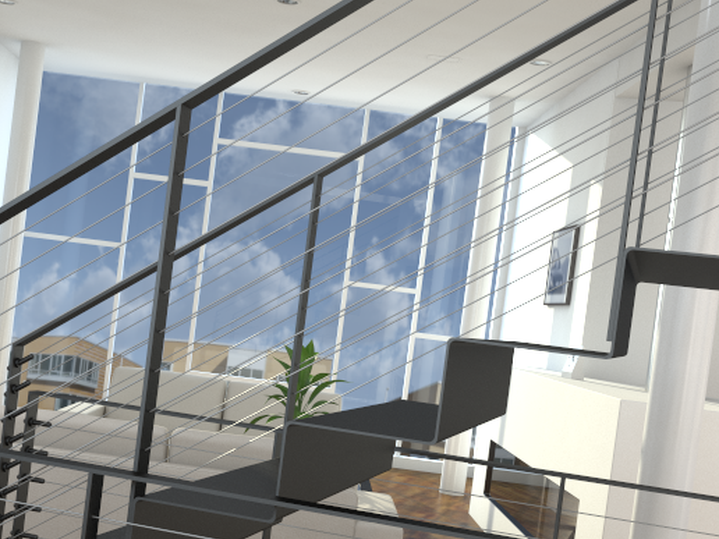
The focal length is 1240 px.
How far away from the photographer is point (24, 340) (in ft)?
10.0

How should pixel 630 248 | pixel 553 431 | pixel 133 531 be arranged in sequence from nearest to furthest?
pixel 630 248 < pixel 133 531 < pixel 553 431

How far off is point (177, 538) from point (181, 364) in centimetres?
625

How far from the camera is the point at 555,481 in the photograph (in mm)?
4849

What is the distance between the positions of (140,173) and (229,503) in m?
6.55

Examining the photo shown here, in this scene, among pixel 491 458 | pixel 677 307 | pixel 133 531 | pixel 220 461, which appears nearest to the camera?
pixel 133 531

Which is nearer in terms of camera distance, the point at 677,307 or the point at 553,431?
the point at 677,307

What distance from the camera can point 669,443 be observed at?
11.1 ft

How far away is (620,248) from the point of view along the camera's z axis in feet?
6.18

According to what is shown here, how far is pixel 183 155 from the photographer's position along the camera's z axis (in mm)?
2091

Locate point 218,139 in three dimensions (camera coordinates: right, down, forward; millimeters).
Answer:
(-970, -885, 8461)

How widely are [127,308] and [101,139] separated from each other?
1.17m

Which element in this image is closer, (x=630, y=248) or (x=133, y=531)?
(x=630, y=248)

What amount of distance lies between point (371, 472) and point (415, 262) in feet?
19.4

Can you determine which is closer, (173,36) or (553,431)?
(553,431)

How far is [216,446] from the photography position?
402 cm

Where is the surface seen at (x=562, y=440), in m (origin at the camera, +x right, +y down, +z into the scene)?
(0.78, 0.66, 4.83)

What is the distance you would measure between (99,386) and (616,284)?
6.92m

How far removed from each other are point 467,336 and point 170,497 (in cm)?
550

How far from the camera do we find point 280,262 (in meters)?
8.49

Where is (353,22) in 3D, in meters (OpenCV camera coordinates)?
(-0.04, -1.19, 6.06)

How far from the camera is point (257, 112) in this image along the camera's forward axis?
8.51 meters

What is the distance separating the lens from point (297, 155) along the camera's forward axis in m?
8.52
